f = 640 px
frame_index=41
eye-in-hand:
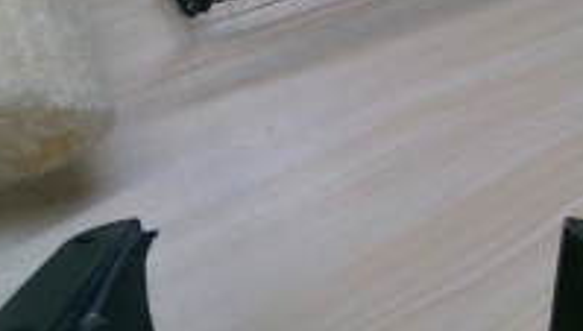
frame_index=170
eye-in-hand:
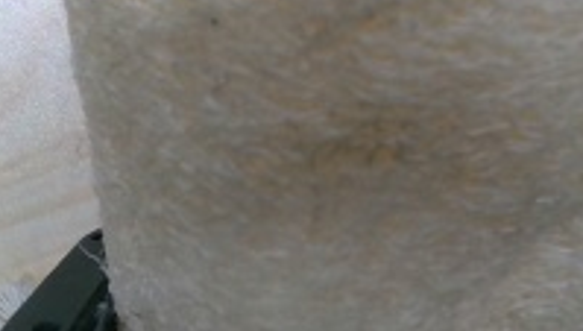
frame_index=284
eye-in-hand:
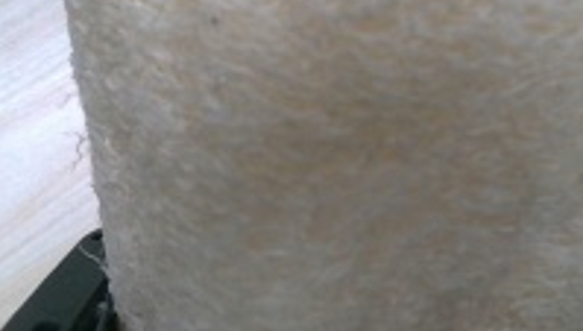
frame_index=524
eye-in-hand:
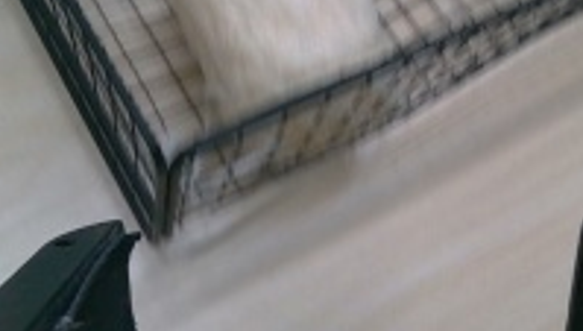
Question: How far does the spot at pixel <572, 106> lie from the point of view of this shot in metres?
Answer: 0.279 m

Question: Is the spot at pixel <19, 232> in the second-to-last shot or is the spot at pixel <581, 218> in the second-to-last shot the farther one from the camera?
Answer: the spot at pixel <19, 232> in the second-to-last shot

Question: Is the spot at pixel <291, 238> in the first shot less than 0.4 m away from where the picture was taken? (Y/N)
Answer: Y

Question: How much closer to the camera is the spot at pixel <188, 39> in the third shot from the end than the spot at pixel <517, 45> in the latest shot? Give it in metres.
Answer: 0.231 m

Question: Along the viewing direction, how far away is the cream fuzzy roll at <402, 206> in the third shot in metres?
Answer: 0.052 m

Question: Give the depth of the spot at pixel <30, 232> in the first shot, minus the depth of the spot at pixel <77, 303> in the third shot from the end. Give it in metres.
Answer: 0.109 m

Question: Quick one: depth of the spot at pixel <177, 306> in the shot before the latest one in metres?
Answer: 0.060 m

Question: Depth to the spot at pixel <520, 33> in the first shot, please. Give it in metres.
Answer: 0.277 m

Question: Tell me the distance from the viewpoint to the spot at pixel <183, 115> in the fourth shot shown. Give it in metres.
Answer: 0.234 m

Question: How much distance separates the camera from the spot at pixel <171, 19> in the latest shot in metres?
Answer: 0.247 m

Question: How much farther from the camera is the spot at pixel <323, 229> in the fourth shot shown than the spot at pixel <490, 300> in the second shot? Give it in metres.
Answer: 0.174 m

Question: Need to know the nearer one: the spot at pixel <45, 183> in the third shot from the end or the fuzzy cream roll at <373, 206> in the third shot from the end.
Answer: the fuzzy cream roll at <373, 206> in the third shot from the end

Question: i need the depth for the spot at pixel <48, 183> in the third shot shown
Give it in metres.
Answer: 0.250 m

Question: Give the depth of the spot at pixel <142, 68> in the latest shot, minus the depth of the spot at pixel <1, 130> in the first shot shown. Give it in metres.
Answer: 0.091 m

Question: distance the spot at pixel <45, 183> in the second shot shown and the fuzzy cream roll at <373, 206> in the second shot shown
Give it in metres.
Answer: 0.081 m

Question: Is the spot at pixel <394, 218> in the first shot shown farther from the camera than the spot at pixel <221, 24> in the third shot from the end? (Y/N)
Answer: Y

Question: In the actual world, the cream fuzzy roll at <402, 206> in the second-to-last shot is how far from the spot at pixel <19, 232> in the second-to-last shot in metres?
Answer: 0.232 m

